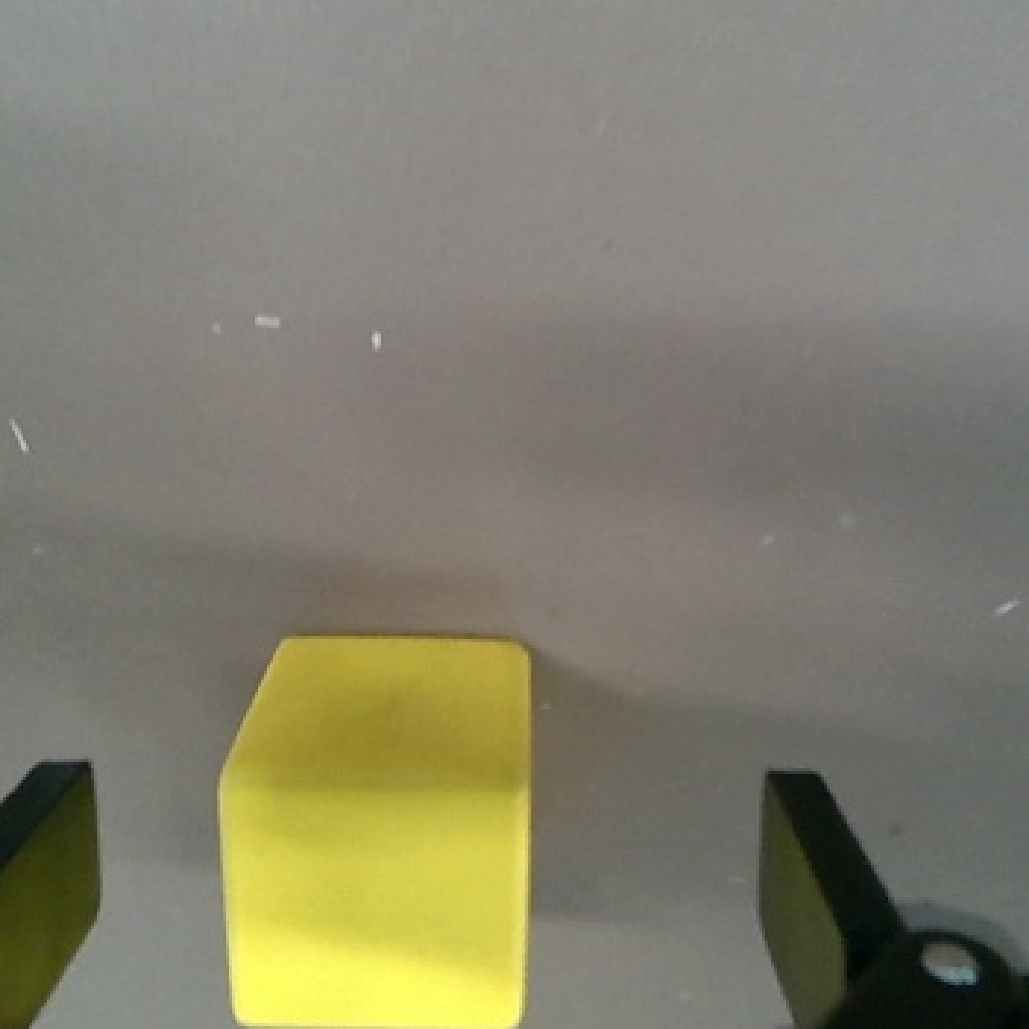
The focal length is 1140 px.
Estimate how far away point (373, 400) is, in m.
0.21
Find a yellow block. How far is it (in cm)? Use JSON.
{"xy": [379, 763], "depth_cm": 18.1}
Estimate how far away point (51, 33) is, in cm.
19.8
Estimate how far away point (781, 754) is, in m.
0.23
